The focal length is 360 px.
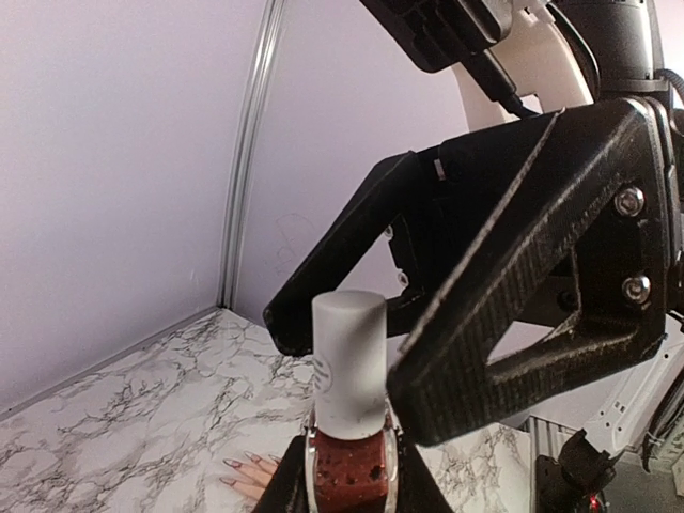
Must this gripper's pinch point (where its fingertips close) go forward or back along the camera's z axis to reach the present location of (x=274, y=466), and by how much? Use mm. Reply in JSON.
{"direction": "forward", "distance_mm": 311}

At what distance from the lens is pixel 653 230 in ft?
0.206

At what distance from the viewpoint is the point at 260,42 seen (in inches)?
25.01

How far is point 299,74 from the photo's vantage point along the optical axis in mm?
645

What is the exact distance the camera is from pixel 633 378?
13.24 inches

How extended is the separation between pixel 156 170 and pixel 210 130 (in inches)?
5.59

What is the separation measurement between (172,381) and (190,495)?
224 mm

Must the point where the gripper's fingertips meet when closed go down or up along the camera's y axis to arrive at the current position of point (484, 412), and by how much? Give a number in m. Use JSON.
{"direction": "up", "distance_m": 0.027}

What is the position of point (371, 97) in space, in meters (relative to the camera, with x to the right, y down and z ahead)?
(0.041, -0.300, 0.607)

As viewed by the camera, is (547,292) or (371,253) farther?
(371,253)

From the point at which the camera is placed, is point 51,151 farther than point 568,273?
Yes

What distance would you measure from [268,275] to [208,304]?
0.164m

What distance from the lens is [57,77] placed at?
31.9cm

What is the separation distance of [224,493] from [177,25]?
69.1cm

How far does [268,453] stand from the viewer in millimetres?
445

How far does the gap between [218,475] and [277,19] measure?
2.660 feet

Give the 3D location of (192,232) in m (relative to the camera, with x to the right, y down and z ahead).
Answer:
(-0.314, -0.062, 0.679)

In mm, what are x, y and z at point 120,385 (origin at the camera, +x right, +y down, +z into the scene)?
(-367, 196, 477)

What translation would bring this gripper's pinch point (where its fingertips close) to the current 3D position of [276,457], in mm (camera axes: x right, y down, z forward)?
(-100, 212, 345)

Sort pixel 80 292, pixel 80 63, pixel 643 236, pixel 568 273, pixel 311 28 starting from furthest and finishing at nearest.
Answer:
1. pixel 311 28
2. pixel 80 292
3. pixel 80 63
4. pixel 568 273
5. pixel 643 236

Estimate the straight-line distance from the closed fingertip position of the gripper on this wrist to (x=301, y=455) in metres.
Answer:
0.024

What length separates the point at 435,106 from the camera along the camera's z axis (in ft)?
1.863

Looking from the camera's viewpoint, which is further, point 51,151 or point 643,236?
point 51,151

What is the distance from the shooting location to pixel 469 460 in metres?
0.498

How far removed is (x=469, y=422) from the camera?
56 mm

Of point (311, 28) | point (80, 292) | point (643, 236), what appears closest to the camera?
point (643, 236)

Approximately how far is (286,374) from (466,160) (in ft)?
1.915
